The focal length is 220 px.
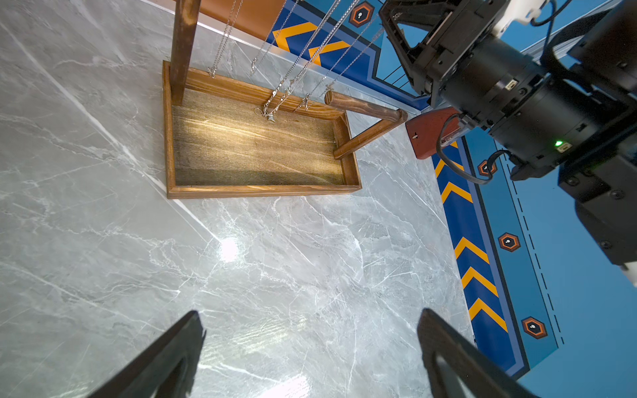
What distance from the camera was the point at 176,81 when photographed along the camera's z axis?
252 millimetres

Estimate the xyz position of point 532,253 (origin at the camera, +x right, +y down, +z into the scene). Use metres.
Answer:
(0.554, 0.137, 0.556)

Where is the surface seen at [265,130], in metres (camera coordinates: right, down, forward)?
(-0.075, -0.098, 0.359)

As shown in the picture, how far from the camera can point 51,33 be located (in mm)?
236

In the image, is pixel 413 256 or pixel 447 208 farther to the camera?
pixel 447 208

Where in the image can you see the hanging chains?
(274, 94)

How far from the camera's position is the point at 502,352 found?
0.596 m

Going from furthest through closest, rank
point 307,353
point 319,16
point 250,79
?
point 319,16 > point 250,79 > point 307,353

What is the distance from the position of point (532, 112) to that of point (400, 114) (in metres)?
0.138

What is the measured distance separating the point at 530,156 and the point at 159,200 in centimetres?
37.0

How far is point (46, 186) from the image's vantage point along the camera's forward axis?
0.208 m

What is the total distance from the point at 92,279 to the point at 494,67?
15.87 inches

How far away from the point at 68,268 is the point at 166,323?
0.099 meters

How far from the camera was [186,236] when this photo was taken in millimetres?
264

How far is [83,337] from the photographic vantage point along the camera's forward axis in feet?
0.653

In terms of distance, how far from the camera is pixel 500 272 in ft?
1.985

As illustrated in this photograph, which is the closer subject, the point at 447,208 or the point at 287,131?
the point at 287,131

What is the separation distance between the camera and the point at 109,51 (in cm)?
26.3
